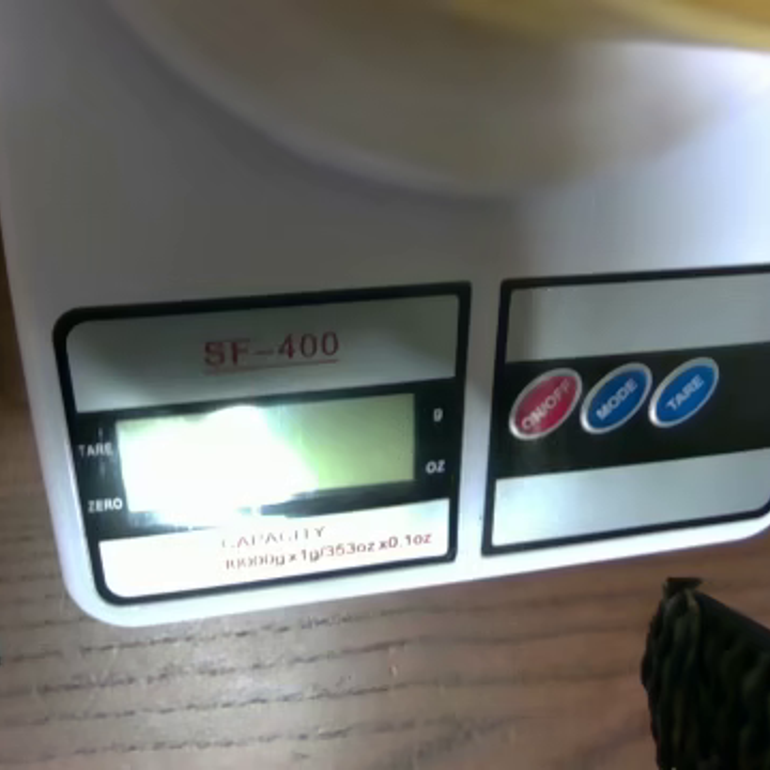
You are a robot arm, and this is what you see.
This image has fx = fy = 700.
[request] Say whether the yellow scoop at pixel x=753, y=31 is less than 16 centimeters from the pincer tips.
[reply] yes
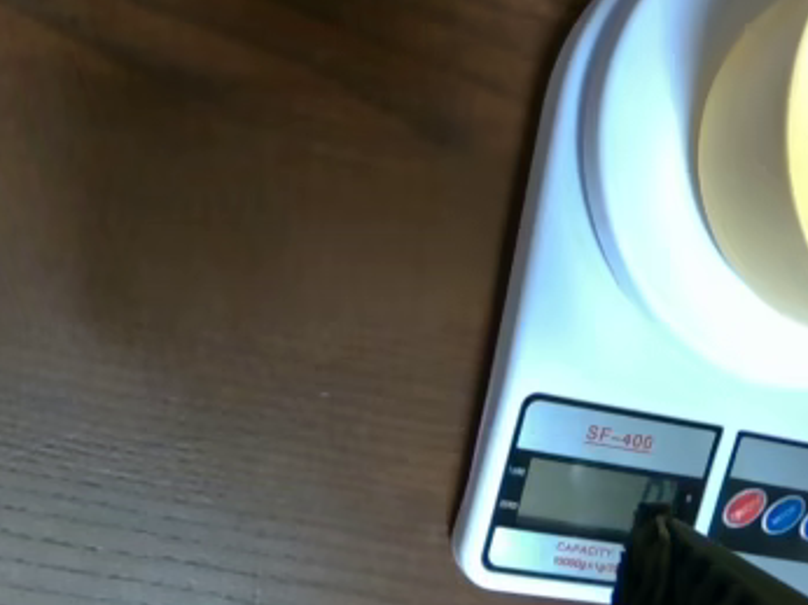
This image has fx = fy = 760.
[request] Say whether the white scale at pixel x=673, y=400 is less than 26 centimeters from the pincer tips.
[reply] yes
